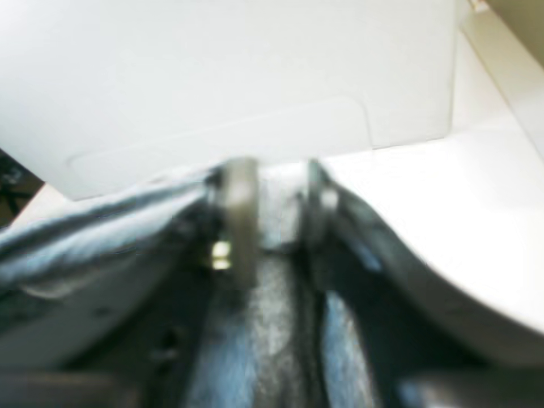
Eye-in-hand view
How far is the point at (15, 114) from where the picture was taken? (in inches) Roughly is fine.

Approximately 18 inches.

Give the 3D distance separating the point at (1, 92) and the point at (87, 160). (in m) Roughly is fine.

Approximately 0.14 meters.

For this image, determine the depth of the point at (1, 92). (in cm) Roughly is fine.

Approximately 44 centimeters.

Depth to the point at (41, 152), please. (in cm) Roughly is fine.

Approximately 51 centimeters.

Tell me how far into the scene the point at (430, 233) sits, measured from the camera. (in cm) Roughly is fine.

Approximately 33 centimeters.

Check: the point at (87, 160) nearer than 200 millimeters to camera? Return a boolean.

False

